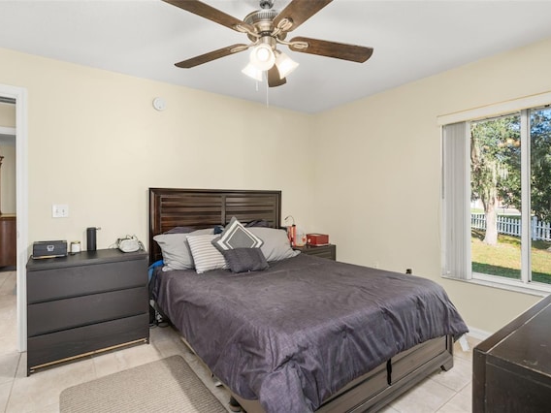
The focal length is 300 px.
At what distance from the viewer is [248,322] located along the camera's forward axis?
5.28 ft

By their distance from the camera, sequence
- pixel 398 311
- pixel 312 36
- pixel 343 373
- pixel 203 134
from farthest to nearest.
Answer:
pixel 203 134 > pixel 312 36 > pixel 398 311 > pixel 343 373

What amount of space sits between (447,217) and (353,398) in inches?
84.6

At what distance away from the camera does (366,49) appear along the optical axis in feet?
6.02

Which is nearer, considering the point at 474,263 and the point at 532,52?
the point at 532,52

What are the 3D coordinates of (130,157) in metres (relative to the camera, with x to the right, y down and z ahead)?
(-1.50, -0.51, 3.10)

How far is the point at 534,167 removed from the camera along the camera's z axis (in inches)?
103

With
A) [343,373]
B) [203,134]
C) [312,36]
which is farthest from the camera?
[203,134]

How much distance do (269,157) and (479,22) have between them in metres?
2.58

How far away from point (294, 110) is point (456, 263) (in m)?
2.80

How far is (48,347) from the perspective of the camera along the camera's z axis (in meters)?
2.26

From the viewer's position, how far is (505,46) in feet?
8.16

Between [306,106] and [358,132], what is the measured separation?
811 mm

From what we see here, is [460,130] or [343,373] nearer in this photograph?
[343,373]

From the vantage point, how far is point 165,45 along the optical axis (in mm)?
2473

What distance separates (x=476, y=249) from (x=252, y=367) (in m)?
2.66

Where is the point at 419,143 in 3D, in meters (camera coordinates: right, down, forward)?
(1.56, -0.68, 3.23)

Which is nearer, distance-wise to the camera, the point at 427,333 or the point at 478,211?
the point at 427,333

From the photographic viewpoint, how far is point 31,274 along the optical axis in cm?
221

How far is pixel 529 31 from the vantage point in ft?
7.46

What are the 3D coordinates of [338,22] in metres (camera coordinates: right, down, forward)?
(0.45, -1.32, 2.14)

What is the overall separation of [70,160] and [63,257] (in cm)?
92

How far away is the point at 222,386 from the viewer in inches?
81.9
